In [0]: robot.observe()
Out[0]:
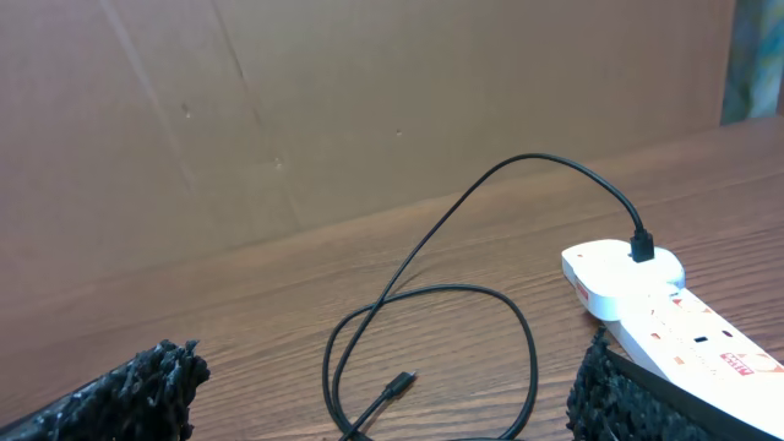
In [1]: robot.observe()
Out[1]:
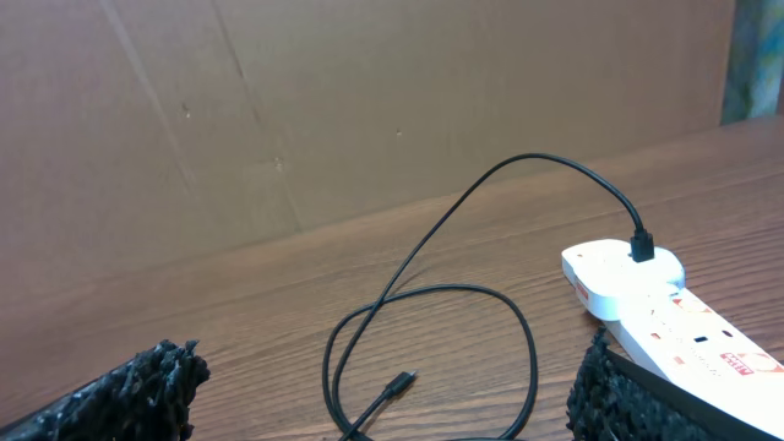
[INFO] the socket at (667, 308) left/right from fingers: Right by 7.9 in
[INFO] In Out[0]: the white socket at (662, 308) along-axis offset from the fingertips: 6.4 in
